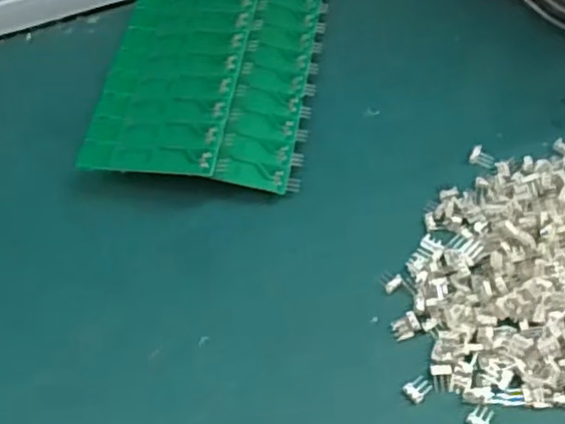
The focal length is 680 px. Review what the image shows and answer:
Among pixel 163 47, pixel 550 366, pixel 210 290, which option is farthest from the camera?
pixel 163 47

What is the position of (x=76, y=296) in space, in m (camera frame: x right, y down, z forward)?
(-0.088, 0.036, 0.287)

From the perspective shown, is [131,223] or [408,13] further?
[408,13]

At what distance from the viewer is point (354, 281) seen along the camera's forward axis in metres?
0.284

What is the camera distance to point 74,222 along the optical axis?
31.0cm

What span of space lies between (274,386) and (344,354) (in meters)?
0.030

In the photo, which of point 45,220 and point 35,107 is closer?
point 45,220

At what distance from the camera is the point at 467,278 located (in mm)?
276

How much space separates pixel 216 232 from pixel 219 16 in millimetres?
113

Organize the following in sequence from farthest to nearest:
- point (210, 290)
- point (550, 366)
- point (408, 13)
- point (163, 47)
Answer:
1. point (408, 13)
2. point (163, 47)
3. point (210, 290)
4. point (550, 366)

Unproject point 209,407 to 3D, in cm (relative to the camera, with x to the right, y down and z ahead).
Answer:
(-2.8, 7.5, 26.0)

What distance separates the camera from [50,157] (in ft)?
1.080

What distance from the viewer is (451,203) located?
0.294 meters

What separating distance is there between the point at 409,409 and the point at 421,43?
0.622 feet

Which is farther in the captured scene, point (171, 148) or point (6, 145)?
point (6, 145)

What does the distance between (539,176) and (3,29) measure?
0.949 feet

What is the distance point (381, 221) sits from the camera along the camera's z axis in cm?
29.7

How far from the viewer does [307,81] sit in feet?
1.096

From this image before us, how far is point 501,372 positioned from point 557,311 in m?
0.034

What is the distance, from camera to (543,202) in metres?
0.283

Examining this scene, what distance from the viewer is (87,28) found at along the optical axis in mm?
372

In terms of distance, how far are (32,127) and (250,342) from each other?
162mm

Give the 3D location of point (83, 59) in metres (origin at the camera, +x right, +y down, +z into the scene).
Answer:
(-0.107, -0.081, 0.361)
